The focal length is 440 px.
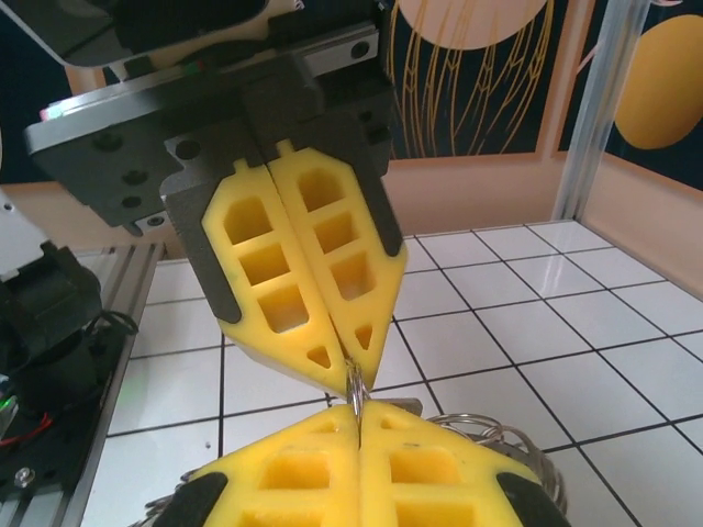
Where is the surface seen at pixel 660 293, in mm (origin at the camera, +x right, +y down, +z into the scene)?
(411, 34, 570)

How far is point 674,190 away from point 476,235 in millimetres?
284

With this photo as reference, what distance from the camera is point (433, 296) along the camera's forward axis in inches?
22.18

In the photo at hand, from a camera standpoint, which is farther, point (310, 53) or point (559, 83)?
point (559, 83)

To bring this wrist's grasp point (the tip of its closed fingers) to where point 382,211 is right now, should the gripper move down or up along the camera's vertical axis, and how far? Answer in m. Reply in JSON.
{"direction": "up", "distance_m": 0.049}

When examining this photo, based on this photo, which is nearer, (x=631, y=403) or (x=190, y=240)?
(x=190, y=240)

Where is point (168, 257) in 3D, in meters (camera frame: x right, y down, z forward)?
(-0.287, -0.017, 0.681)

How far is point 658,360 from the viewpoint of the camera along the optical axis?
0.46 m

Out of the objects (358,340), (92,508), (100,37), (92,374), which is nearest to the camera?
(100,37)

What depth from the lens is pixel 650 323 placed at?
518 mm

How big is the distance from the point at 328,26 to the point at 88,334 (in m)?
0.47

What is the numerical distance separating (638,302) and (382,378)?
0.36m

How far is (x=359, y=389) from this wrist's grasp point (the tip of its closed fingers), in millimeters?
13

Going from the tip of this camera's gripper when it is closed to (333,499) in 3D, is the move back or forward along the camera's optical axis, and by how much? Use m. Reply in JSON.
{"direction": "back", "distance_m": 0.035}

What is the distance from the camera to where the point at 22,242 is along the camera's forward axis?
12.94 inches

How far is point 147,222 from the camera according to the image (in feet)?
0.47

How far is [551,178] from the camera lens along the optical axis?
2.569 ft

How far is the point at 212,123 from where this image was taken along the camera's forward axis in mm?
112

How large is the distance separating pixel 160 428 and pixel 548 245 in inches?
23.54

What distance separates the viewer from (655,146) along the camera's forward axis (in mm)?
643

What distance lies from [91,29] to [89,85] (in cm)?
57.1

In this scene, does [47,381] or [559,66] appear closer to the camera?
[47,381]

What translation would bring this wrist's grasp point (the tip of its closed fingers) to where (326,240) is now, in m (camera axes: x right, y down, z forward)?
(-0.008, -0.041, 0.021)

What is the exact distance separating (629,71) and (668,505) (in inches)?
24.62

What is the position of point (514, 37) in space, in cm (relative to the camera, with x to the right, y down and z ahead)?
(24.5, -34.5, 64.5)

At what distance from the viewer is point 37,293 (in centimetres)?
33.0

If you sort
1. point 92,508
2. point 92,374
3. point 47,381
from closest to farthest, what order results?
point 92,508 < point 47,381 < point 92,374
